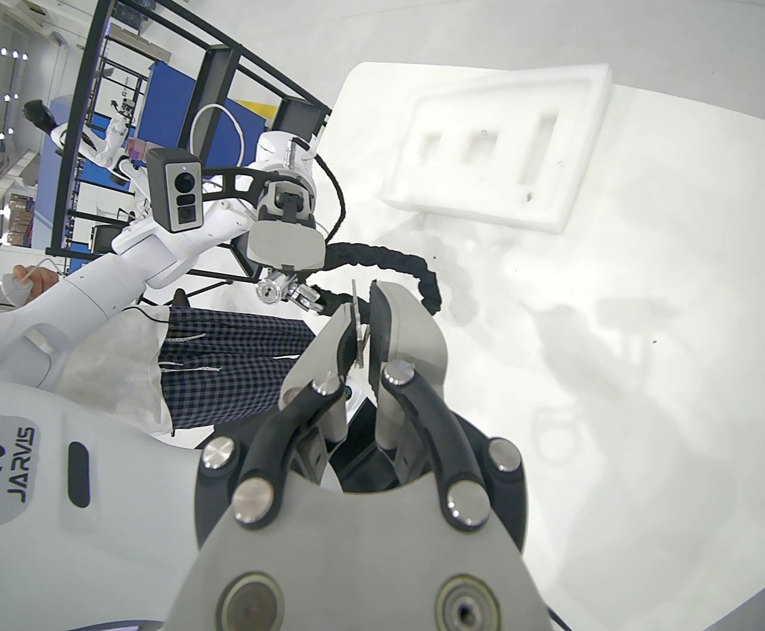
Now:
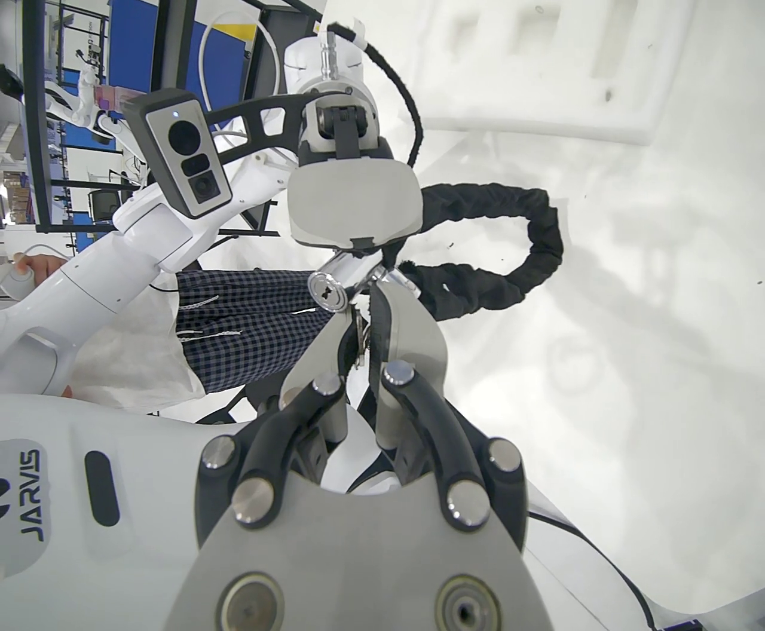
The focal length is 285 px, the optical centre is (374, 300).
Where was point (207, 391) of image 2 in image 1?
[175, 425]
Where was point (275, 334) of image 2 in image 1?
[252, 376]
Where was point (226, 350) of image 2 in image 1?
[203, 385]
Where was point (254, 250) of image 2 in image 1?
[245, 296]
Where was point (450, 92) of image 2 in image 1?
[419, 185]
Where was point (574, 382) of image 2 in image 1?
[512, 425]
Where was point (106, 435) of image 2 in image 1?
[91, 432]
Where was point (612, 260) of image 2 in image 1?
[538, 320]
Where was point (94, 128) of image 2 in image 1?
[114, 169]
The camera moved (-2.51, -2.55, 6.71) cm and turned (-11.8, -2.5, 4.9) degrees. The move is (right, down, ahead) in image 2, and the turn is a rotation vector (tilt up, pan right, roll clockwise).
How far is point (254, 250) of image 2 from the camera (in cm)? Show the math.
In image 1: (245, 296)
Lens distortion: small
With the camera's turn undone = (245, 296) rotated by (11.8, 2.5, -4.9) degrees = (255, 248)
Disparity in y = 248 - 250 = -2 px, too small to triangulate
Depth ~ 201.8 cm
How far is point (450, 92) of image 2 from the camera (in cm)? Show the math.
In image 1: (419, 185)
Lens distortion: too large to triangulate
Depth ~ 36.1 cm
